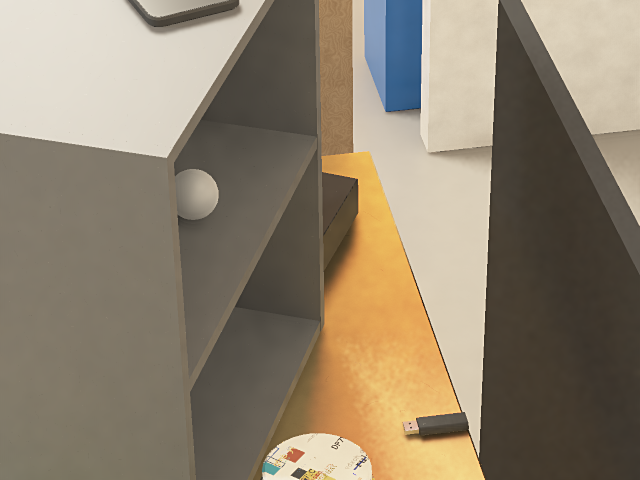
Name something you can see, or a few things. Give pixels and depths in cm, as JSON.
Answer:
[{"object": "USB stick", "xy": [437, 424], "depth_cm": 166.5}]

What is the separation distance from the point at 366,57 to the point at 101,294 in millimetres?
1996

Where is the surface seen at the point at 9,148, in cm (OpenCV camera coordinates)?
(-20.5, -6.0, 131.4)

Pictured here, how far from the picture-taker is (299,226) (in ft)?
5.643

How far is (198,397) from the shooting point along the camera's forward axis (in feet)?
5.555

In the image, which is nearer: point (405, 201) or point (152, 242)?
point (152, 242)

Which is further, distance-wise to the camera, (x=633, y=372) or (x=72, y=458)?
(x=633, y=372)

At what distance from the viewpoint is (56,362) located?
1.416 meters

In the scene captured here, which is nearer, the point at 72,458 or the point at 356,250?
the point at 72,458

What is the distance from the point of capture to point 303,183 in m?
1.692

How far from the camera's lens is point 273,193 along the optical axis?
1.593m

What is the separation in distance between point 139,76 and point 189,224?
0.221m

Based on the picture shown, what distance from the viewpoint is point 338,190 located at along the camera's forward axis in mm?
1889

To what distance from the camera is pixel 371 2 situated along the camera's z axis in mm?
3210

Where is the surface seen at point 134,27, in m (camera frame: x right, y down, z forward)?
(-0.132, -0.152, 1.420)

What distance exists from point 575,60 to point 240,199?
1.548m

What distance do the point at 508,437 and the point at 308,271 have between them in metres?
0.483

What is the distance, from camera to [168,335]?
137.1 centimetres
